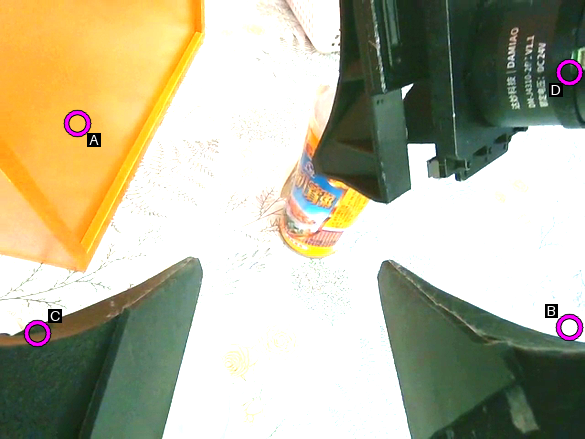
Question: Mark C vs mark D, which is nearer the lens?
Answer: Mark C

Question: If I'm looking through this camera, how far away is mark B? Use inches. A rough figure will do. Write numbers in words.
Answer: Fourteen inches

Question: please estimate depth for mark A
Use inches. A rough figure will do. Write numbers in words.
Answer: Ten inches

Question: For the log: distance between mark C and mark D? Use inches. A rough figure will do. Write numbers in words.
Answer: Seven inches

